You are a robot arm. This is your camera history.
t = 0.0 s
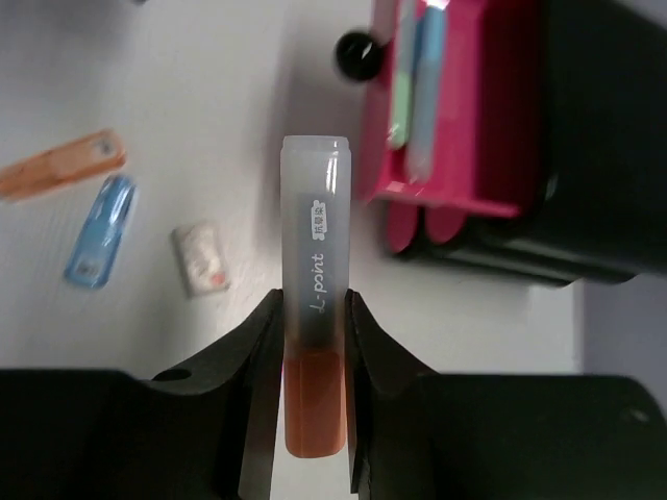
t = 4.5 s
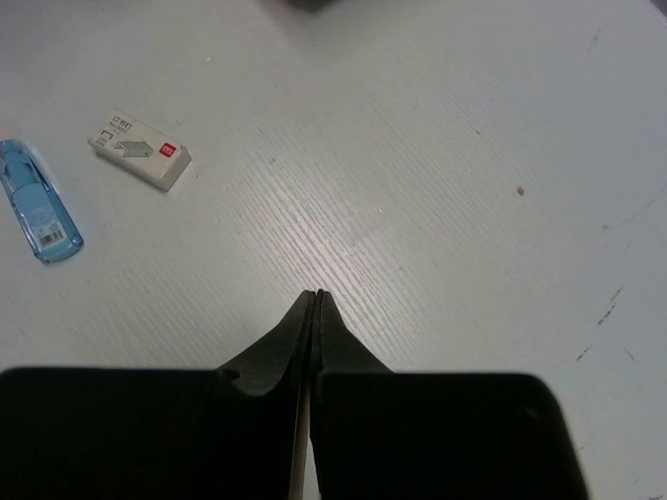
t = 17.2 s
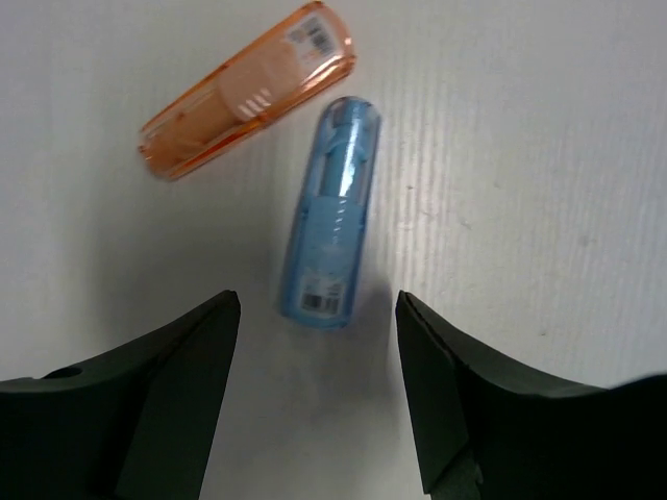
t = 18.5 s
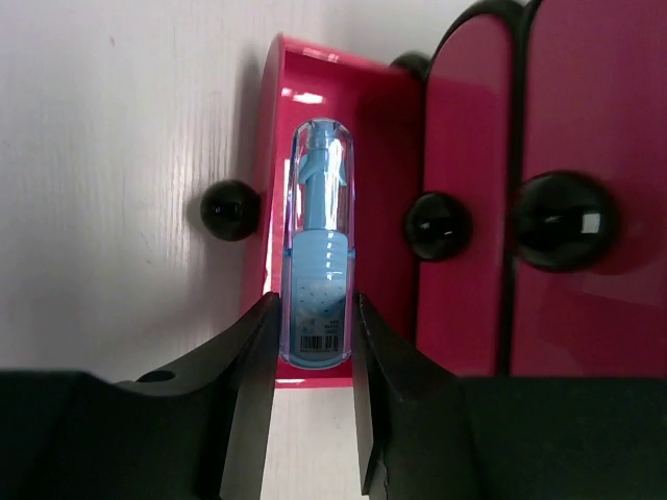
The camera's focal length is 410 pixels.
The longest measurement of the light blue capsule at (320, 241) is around 3.6in.
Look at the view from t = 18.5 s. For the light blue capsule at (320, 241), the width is 1.0in.
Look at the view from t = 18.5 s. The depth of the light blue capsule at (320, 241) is 5.6in.
